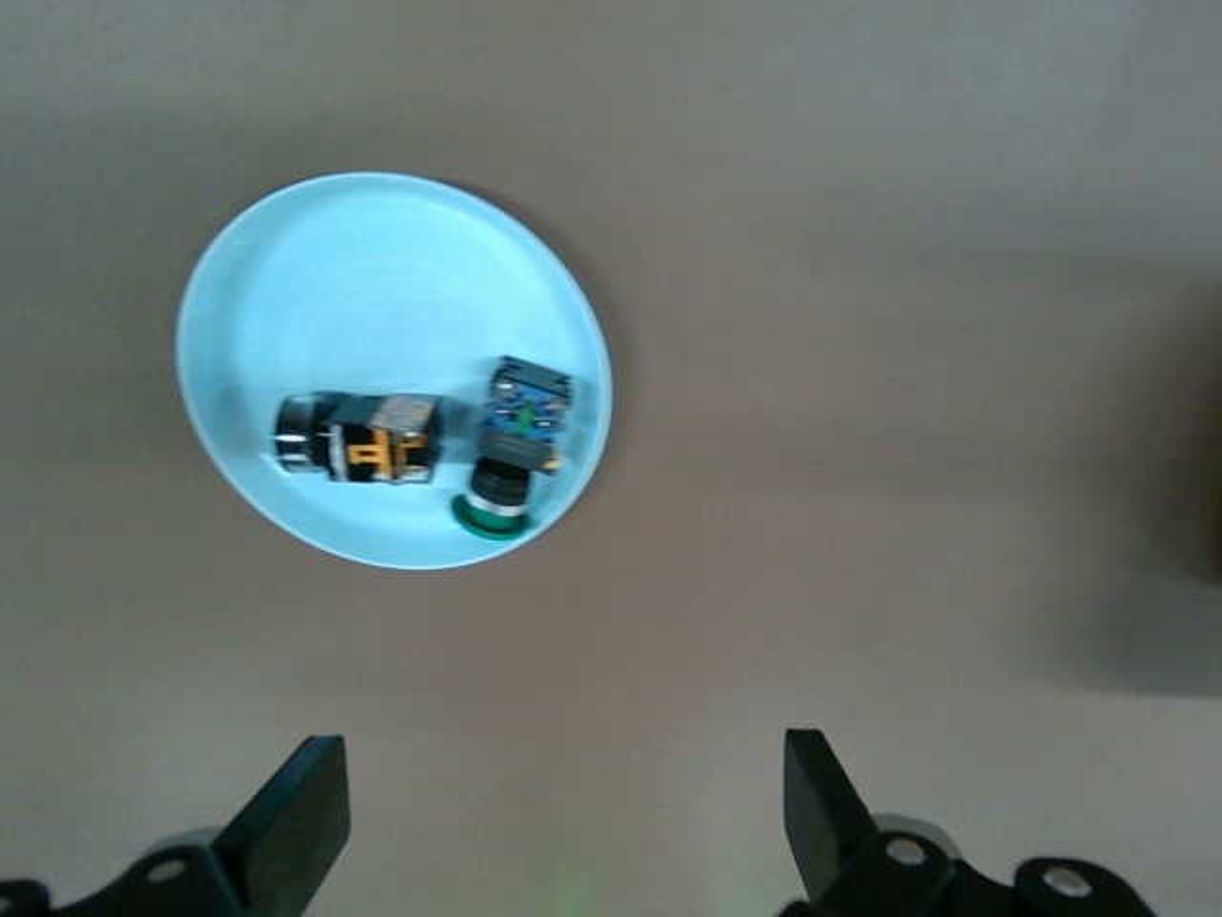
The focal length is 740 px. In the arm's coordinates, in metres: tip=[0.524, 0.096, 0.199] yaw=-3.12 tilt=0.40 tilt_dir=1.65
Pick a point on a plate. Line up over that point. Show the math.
Plate: pixel (363, 268)
Spot straight below the gripper: (580, 400)
Error right in the picture ≈ -0.091 m
Error up in the picture ≈ 0.061 m
Picture right, in the arm's axes = (cos(yaw), sin(yaw)) = (cos(-3.12), sin(-3.12)) = (-1.000, -0.022)
Picture up, in the arm's axes = (-sin(yaw), cos(yaw)) = (0.022, -1.000)
Move = error right × picture right + error up × picture up = -0.091 × (-1.000, -0.022) + 0.061 × (0.022, -1.000) = (0.092, -0.059) m
Target = tip + move = (0.524, 0.096) + (0.092, -0.059) = (0.616, 0.037) m
Distance to move = √(0.092² + (-0.059)²) = 0.109 m
Lined up already (within 0.02 m)? 0.109 ≥ 0.02, so no
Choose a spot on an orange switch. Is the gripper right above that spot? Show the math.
Orange switch: pixel (359, 440)
Spot straight below the gripper: (580, 400)
Error right in the picture ≈ -0.094 m
Error up in the picture ≈ -0.003 m
Picture right, in the arm's axes = (cos(yaw), sin(yaw)) = (cos(-3.12), sin(-3.12)) = (-1.000, -0.022)
Picture up, in the arm's axes = (-sin(yaw), cos(yaw)) = (0.022, -1.000)
Move = error right × picture right + error up × picture up = -0.094 × (-1.000, -0.022) + (-0.003) × (0.022, -1.000) = (0.094, 0.005) m
Target = tip + move = (0.524, 0.096) + (0.094, 0.005) = (0.618, 0.101) m
Distance to move = √(0.094² + 0.005²) = 0.094 m
Lined up (within 0.02 m)? 0.094 ≥ 0.02, so no
